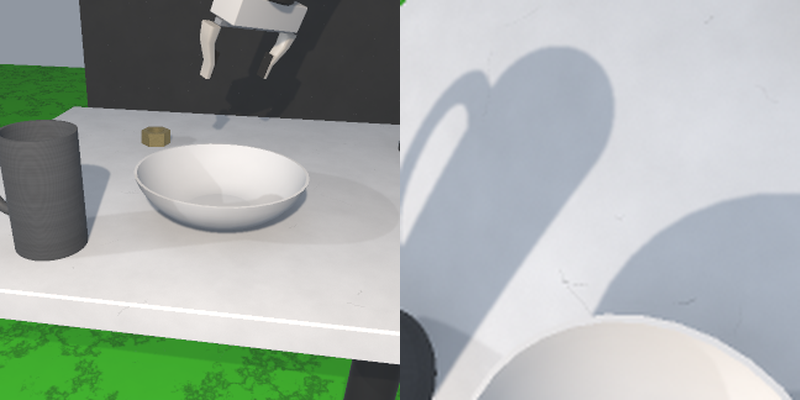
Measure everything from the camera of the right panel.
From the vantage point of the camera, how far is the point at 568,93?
33.0cm

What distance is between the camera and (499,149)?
34.2 cm

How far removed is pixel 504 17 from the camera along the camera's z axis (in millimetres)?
357

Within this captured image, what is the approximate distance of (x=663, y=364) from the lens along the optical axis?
0.267 m

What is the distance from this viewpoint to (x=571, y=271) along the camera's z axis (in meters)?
0.313
